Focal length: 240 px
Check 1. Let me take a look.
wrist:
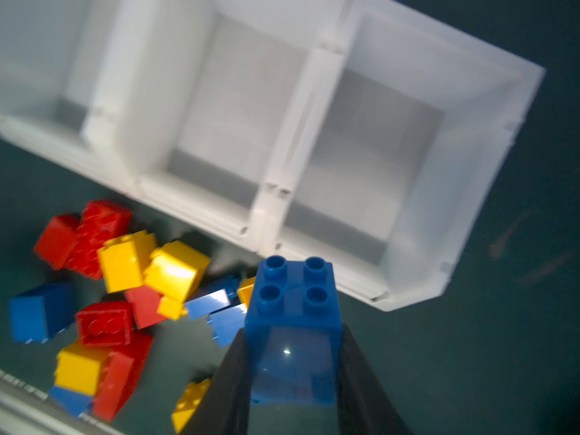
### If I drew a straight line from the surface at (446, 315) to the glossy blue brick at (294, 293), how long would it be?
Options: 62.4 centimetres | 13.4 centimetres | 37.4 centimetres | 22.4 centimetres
22.4 centimetres

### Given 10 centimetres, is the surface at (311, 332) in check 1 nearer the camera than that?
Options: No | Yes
Yes

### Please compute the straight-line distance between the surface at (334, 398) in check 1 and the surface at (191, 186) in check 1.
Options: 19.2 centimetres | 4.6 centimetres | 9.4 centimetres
19.2 centimetres

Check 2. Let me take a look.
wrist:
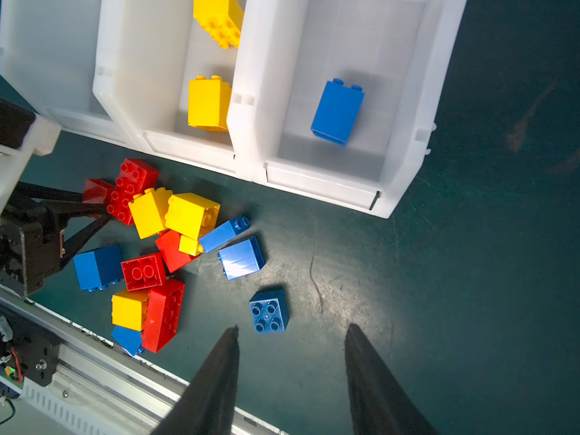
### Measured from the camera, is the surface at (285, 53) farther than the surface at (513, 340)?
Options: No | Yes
No

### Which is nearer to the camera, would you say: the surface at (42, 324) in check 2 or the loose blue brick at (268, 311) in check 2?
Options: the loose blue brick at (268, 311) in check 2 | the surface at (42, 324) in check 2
the loose blue brick at (268, 311) in check 2

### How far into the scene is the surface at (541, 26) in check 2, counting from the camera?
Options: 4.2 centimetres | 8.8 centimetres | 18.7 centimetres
18.7 centimetres

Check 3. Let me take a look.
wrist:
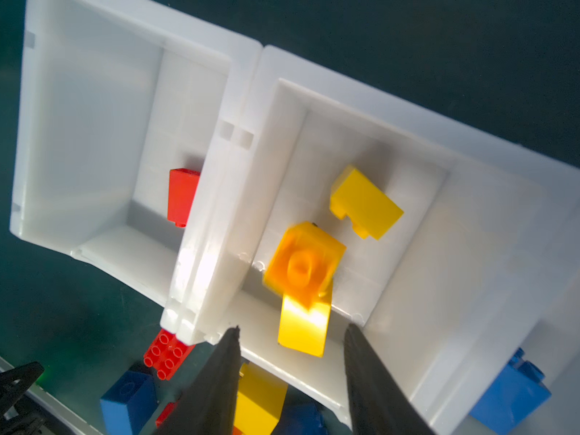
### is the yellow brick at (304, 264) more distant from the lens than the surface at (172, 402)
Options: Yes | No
No

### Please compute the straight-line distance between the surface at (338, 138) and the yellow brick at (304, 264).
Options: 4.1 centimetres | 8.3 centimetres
8.3 centimetres

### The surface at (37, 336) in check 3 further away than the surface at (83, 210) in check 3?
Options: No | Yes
Yes

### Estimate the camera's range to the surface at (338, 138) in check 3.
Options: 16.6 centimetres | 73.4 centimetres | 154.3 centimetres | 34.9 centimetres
16.6 centimetres

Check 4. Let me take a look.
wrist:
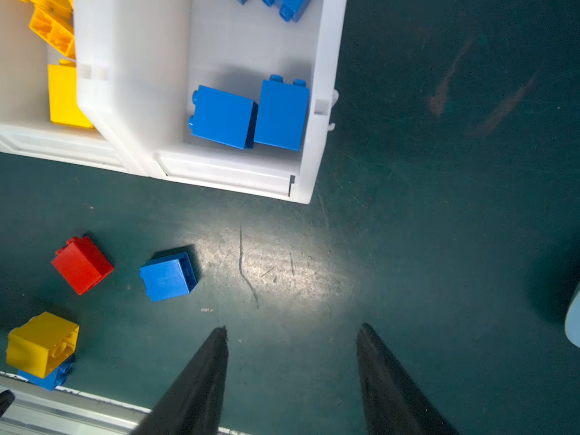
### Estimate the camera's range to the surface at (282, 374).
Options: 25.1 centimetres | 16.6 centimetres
25.1 centimetres

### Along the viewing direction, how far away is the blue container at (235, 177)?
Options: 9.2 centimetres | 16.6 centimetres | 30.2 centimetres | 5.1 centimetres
16.6 centimetres

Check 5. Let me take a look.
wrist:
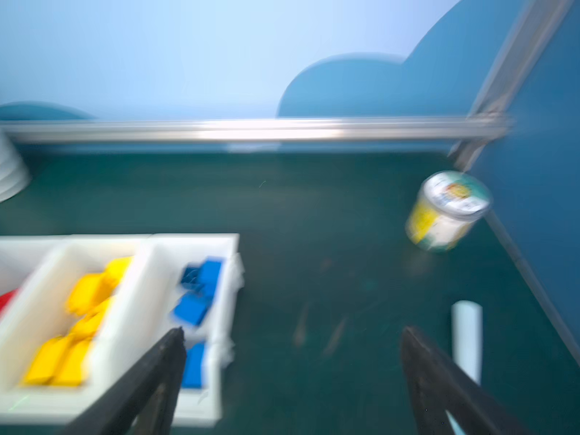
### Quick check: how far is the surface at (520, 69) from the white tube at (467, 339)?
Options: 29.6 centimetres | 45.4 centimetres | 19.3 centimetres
45.4 centimetres

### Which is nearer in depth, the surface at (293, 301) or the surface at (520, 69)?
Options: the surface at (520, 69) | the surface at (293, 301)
the surface at (293, 301)

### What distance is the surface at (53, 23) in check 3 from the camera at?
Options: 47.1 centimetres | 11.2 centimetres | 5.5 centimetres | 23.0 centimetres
11.2 centimetres

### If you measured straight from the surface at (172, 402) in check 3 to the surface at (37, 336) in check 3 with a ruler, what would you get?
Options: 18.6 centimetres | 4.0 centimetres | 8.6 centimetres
18.6 centimetres

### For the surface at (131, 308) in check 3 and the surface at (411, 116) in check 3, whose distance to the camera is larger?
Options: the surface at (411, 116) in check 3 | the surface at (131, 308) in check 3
the surface at (131, 308) in check 3

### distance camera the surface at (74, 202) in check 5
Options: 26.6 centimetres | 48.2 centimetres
48.2 centimetres

